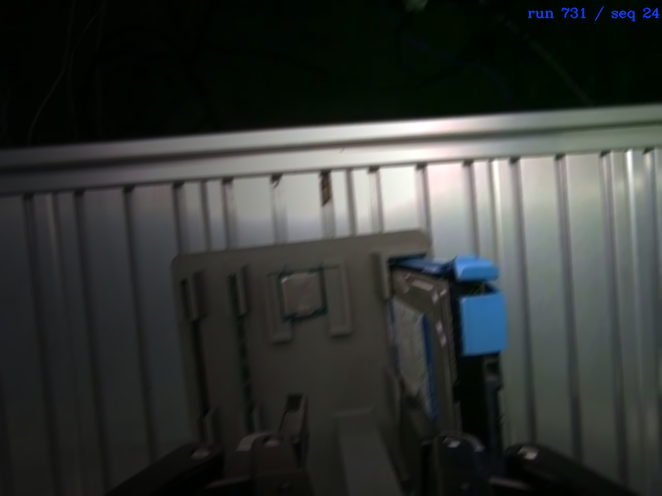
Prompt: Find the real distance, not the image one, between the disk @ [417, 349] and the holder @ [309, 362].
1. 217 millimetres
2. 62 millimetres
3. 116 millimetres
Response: 3

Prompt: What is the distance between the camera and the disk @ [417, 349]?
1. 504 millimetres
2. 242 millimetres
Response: 2

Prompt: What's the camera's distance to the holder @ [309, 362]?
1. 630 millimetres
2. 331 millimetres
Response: 2

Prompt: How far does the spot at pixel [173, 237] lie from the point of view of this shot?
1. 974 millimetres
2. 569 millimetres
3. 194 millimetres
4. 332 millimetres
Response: 4

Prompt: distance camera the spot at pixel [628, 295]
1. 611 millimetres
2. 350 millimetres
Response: 2

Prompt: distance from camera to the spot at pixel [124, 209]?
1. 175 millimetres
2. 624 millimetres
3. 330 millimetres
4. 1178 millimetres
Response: 3

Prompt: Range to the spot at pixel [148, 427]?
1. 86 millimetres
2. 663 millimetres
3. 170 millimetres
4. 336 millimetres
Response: 4

